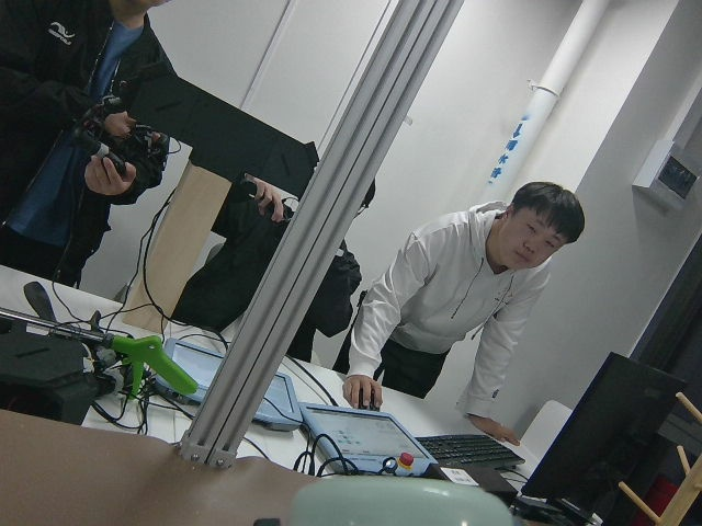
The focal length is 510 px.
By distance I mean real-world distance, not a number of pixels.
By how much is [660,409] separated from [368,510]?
1159 millimetres

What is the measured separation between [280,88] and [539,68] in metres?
1.423

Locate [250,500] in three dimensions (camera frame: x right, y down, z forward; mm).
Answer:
(-121, 282, 612)

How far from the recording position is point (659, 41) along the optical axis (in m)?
2.152

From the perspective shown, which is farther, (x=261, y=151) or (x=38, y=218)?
(x=38, y=218)

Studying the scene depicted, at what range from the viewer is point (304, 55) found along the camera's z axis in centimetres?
226.4

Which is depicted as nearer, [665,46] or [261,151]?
[261,151]

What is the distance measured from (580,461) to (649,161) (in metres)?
1.814

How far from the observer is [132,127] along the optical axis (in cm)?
123.5

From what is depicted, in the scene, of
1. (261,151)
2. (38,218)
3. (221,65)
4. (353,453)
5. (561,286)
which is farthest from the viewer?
(561,286)

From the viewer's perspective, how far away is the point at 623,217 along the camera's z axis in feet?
7.780

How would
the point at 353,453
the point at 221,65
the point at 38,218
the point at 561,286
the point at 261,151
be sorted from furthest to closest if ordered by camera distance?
1. the point at 561,286
2. the point at 221,65
3. the point at 38,218
4. the point at 261,151
5. the point at 353,453

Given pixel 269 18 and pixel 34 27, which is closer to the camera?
pixel 34 27

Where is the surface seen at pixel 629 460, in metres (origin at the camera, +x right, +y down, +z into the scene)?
(0.583, 0.410, 1.068)

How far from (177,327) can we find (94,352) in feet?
1.244

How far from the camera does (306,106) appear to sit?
233.8 centimetres

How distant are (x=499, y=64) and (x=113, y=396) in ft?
8.109

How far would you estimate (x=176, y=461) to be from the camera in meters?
0.613

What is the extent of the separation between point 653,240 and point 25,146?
8.502ft

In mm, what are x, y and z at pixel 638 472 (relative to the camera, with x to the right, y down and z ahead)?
(589, 425, 1041)

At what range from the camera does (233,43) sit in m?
2.148

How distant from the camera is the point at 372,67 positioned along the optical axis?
56.9cm

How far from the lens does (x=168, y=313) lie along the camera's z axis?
117.3 cm
